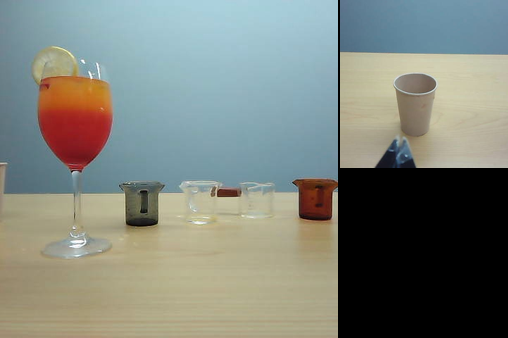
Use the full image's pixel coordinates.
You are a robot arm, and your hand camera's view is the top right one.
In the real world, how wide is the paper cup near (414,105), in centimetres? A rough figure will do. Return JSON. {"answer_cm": 6}
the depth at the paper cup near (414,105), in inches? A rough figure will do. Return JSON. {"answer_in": 11}
